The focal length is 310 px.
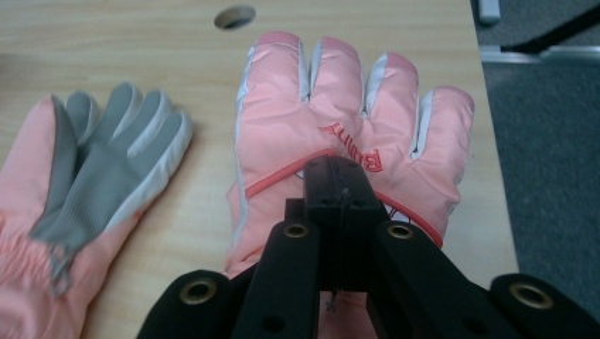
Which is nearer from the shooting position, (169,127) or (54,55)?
(169,127)

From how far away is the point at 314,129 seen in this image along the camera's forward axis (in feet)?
0.43

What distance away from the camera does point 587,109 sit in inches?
35.56

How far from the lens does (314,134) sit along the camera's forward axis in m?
0.13

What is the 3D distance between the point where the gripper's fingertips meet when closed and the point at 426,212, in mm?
44

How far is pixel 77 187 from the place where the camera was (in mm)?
202

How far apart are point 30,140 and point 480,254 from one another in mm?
296

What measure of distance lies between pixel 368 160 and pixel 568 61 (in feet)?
4.16

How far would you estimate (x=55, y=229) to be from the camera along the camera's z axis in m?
0.18

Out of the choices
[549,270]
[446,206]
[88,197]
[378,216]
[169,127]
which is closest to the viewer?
[378,216]

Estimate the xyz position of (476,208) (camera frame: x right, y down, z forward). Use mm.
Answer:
(110, 25, 191)

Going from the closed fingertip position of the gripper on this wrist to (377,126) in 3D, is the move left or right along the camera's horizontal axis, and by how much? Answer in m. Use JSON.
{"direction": "right", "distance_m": 0.028}

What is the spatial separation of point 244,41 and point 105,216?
219 mm

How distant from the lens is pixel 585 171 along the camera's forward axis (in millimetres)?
805

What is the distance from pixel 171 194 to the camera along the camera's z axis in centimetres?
23.1

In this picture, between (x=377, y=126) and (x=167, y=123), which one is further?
(x=167, y=123)

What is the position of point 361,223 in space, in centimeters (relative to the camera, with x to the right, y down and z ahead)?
(1.6, 1.4, 7.9)

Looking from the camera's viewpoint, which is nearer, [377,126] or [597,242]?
[377,126]

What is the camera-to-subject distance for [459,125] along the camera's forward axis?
0.459 ft

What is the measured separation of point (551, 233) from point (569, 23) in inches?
26.29

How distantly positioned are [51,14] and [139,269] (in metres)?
0.44

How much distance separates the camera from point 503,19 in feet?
3.81

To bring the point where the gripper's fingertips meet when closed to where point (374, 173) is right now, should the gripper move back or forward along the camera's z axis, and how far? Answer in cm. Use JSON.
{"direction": "forward", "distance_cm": 1.9}

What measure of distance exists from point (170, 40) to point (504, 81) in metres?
1.06

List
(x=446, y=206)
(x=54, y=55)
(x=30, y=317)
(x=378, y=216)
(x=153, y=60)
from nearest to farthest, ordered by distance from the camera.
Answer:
1. (x=378, y=216)
2. (x=446, y=206)
3. (x=30, y=317)
4. (x=153, y=60)
5. (x=54, y=55)

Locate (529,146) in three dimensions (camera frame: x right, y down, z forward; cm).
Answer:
(65.5, -6.5, 86.7)

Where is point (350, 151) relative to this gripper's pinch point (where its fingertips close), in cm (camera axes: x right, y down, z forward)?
(1.3, -1.4, 2.2)
